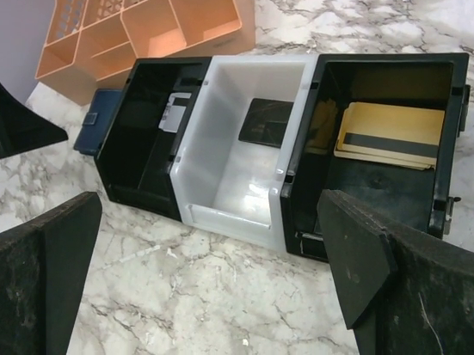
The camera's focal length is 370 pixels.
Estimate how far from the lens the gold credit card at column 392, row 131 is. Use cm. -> 35.4 centimetres
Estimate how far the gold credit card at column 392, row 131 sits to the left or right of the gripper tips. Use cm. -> 16.6 centimetres to the right
